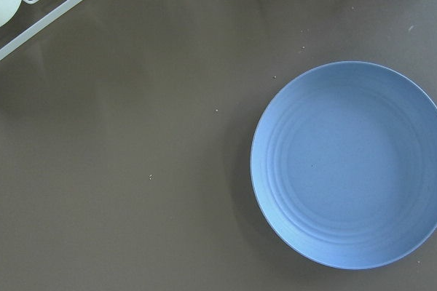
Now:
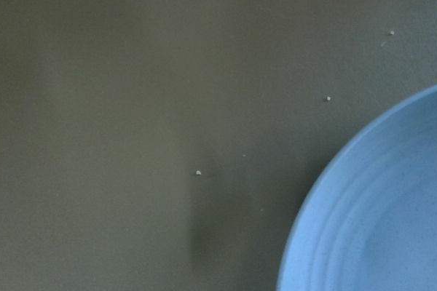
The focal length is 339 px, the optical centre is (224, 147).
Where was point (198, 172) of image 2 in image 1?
[215, 110]
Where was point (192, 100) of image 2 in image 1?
[212, 78]
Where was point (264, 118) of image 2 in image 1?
[245, 86]
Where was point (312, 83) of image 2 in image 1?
[267, 70]
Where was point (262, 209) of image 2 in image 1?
[245, 127]
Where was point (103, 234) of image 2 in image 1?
[172, 139]
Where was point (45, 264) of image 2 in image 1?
[145, 153]
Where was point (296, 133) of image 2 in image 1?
[260, 92]
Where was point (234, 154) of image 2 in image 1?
[232, 102]
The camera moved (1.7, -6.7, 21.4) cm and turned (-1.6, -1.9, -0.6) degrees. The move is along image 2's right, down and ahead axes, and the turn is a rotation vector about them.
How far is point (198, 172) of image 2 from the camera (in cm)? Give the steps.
In image 1: (215, 110)
Lens distortion: small
Corrected for the turn = (215, 110) rotated by (1.6, 1.9, 0.6) degrees = (227, 100)
Parallax in y = 100 - 172 = -72 px
Pixels from centre = 100 - 147 = -47 px
Depth = (focal length * move down - pixels from centre * move ahead) / parallax = (339 * (-6.7) - (-47) * 21.4) / (-72) = (-2271.3 - (-1005.8)) / (-72) = -1265.5 / (-72) = 17.6 cm
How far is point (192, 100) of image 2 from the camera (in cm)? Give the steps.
In image 1: (212, 78)
Lens distortion: small
Corrected for the turn = (212, 78) rotated by (1.6, 1.9, 0.6) degrees = (224, 68)
Parallax in x = 224 - 192 = 32 px
Pixels from centre = 224 - 224 = 0 px
Depth = (focal length * move right - pixels from centre * move ahead) / parallax = (339 * 1.7 - 0 * 21.4) / 32 = (576.3 - 0) / 32 = 576.3 / 32 = 18.0 cm
